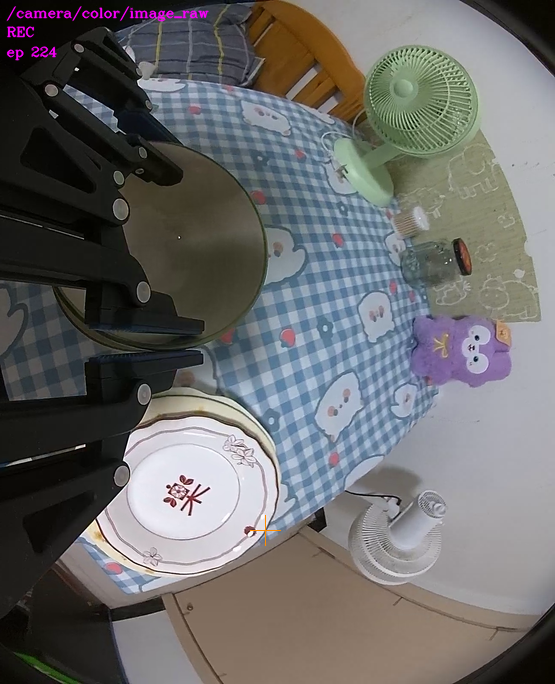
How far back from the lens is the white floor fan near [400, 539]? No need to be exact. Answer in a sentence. The white floor fan near [400, 539] has a depth from the camera of 18 in.
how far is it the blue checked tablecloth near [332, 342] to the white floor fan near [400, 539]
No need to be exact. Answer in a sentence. The actual distance between the blue checked tablecloth near [332, 342] and the white floor fan near [400, 539] is close to 23 in.
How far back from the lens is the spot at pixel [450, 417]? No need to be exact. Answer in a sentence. From where the picture was taken, the spot at pixel [450, 417] is about 20 in away.
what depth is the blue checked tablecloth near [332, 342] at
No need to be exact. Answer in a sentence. The camera's distance to the blue checked tablecloth near [332, 342] comes out to 14 in.
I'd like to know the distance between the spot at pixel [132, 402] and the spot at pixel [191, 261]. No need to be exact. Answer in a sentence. The distance separating the spot at pixel [132, 402] and the spot at pixel [191, 261] is roughly 4 in.
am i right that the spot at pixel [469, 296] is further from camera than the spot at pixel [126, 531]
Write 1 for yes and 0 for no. 1
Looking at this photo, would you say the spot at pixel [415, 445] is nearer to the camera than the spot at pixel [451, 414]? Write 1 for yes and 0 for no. 0
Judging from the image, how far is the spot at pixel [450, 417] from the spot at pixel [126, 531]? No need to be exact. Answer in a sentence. Taking depth into account, the spot at pixel [450, 417] and the spot at pixel [126, 531] are 27 in apart.
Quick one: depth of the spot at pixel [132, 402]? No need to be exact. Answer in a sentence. Measured from the camera, the spot at pixel [132, 402] is 3 in away.
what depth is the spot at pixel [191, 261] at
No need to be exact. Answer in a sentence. The estimated depth of the spot at pixel [191, 261] from the camera is 6 in.
